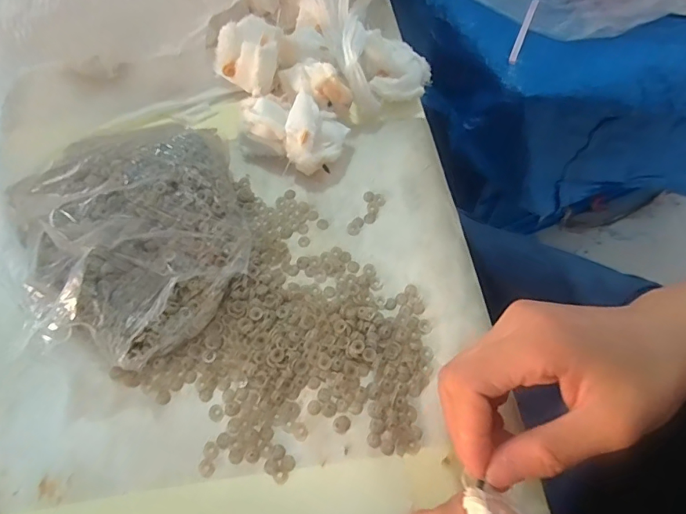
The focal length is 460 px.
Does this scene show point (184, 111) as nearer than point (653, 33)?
Yes

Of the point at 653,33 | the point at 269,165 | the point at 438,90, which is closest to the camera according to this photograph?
the point at 269,165

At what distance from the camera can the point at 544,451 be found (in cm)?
20.8

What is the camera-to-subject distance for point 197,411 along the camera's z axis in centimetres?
29.9

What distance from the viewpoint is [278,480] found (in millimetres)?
280

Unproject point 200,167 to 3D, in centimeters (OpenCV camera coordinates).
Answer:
(-10.4, -6.5, 33.9)

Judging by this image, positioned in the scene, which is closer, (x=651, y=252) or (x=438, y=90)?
(x=438, y=90)

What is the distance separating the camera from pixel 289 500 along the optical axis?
10.83 inches

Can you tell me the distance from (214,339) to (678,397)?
26.3cm

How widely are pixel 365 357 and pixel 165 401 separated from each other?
0.135 m

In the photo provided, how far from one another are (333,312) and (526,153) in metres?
0.534

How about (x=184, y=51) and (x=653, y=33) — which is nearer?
(x=184, y=51)

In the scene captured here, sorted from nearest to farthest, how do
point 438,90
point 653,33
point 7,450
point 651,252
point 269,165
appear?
1. point 7,450
2. point 269,165
3. point 653,33
4. point 438,90
5. point 651,252

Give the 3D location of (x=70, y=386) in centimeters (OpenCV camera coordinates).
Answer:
(-18.4, 8.7, 31.2)

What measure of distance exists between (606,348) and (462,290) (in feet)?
0.416

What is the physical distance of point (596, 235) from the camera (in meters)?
1.150

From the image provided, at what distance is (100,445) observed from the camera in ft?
0.968

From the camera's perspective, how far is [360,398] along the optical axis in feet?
0.972

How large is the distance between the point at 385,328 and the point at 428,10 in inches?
25.24

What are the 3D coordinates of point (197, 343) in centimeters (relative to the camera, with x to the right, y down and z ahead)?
(-9.9, 5.9, 31.5)

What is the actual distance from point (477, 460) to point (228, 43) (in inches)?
12.99

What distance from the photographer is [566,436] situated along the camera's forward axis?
0.208 meters

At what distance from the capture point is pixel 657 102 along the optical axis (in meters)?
0.671
